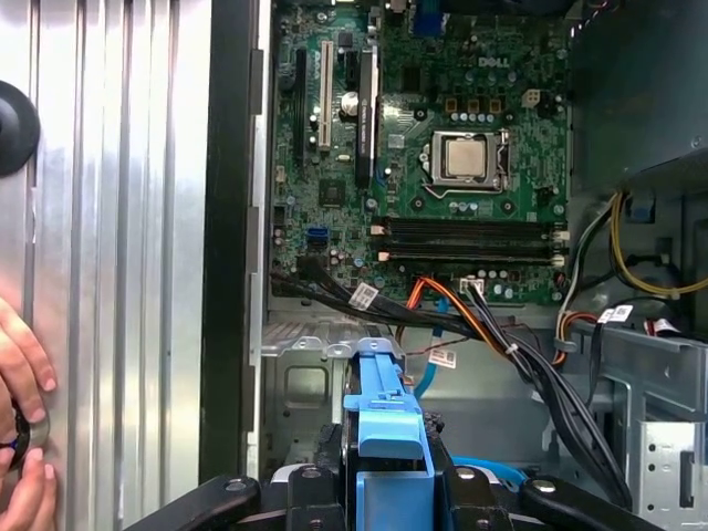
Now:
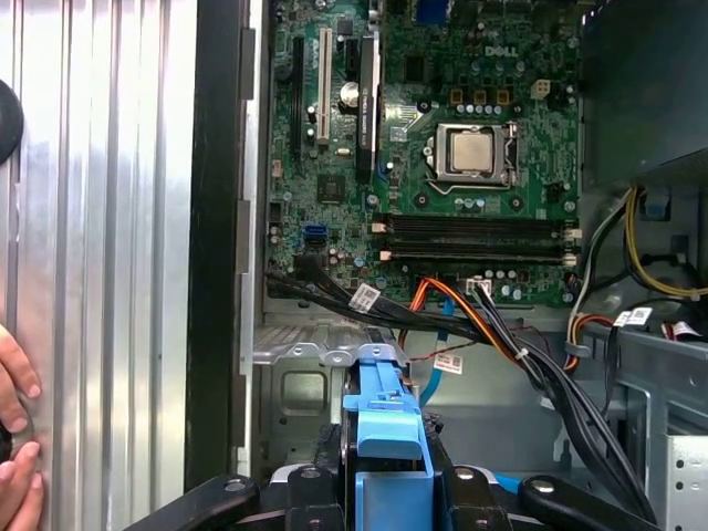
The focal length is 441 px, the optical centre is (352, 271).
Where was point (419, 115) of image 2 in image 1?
[416, 123]
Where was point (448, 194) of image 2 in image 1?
[443, 198]
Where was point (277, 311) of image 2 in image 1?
[280, 309]
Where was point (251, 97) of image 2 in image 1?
[260, 112]
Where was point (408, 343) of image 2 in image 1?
[405, 339]
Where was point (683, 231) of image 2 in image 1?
[667, 233]
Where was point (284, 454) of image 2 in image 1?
[288, 445]
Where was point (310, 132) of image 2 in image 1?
[312, 139]
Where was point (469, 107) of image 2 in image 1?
[463, 116]
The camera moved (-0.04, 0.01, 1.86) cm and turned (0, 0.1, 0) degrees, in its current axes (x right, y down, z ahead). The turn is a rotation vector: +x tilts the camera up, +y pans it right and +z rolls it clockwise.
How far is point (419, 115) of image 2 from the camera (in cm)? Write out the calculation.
In image 1: (416, 123)
Lens distortion: small
With the camera's turn undone = (416, 123) rotated by (0, -0.1, 0) degrees = (415, 123)
Parallax in y = 123 - 115 = 8 px, too small to triangulate
Estimated depth: about 34.4 cm
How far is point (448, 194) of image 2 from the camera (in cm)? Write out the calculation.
In image 1: (443, 198)
Lens distortion: small
With the camera's turn undone = (443, 198) rotated by (0, -0.1, 0) degrees = (442, 198)
Parallax in x = 442 - 448 = -6 px, too small to triangulate
Estimated depth: about 34.4 cm
